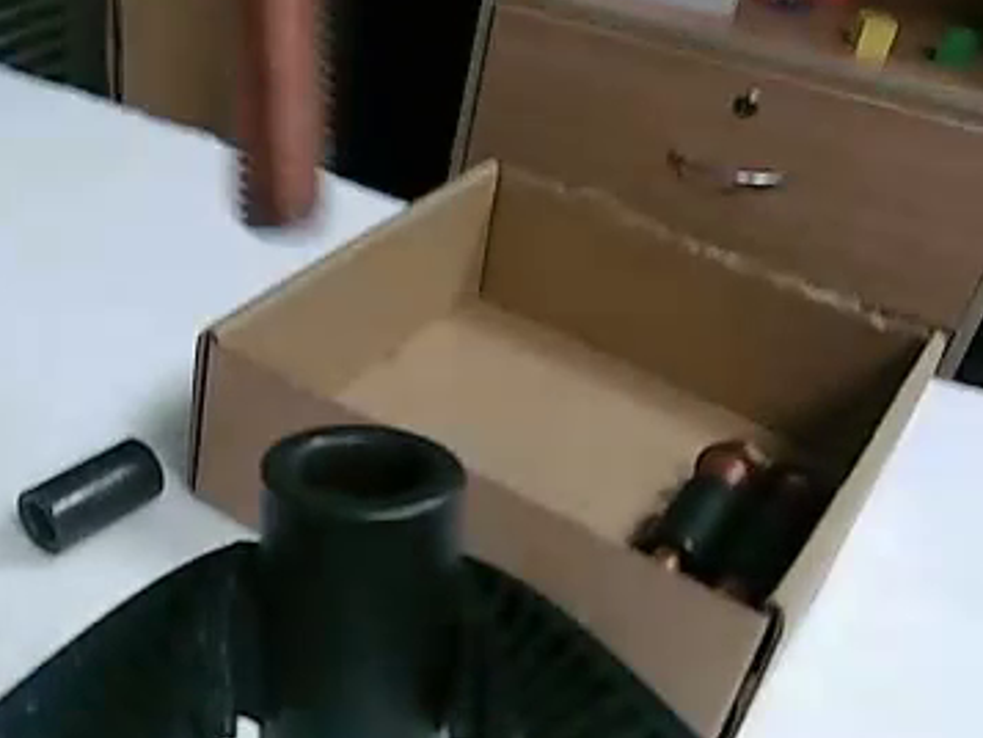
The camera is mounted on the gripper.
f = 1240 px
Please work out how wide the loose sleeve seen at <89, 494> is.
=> 1.7 cm
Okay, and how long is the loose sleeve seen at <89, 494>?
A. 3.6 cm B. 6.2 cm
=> A
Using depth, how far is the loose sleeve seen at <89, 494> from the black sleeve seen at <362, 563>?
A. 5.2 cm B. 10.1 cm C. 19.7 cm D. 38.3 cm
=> C
